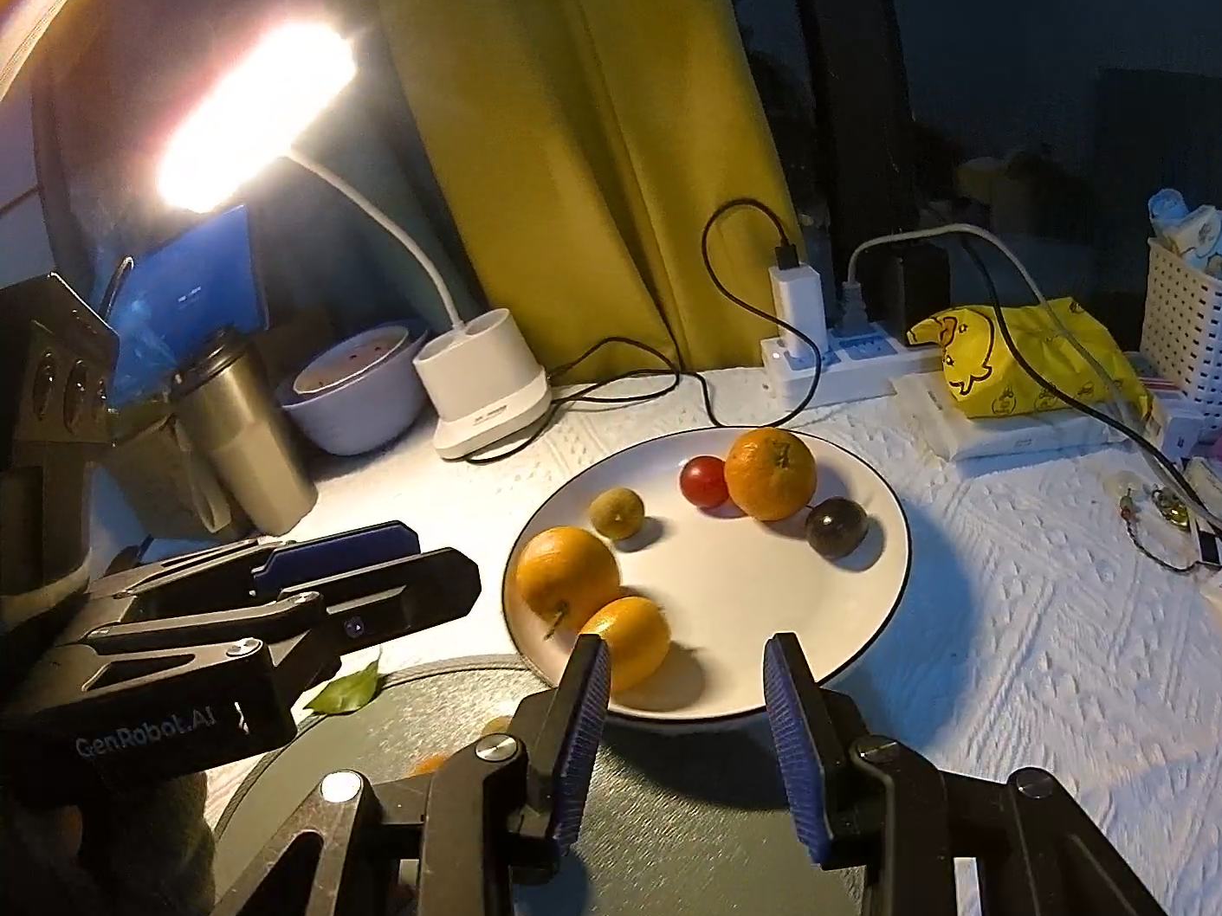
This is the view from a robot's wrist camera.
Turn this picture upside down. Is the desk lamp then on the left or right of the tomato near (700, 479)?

right

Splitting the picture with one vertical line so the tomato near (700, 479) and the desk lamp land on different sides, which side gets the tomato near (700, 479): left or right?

right

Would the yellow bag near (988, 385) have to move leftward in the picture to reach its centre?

yes

